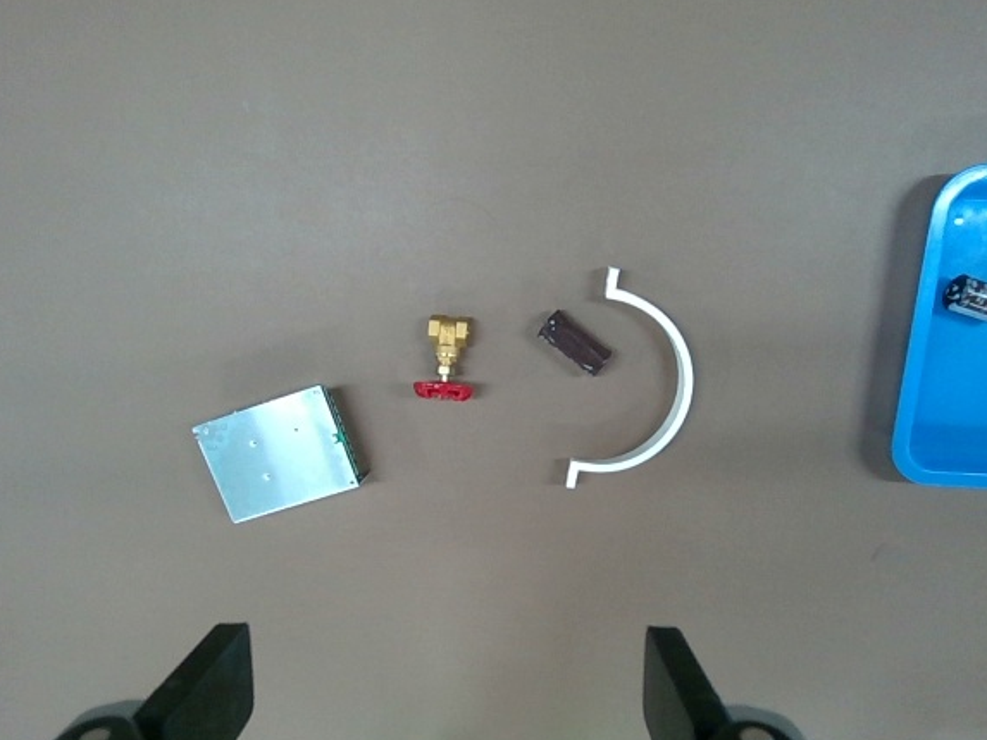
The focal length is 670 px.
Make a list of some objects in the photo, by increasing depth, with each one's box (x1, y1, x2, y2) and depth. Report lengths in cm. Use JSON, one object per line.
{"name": "brass valve", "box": [427, 315, 470, 382], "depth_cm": 58.2}
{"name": "white curved handle", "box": [567, 267, 694, 489], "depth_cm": 58.2}
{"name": "silver metal box", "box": [193, 385, 363, 523], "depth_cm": 60.3}

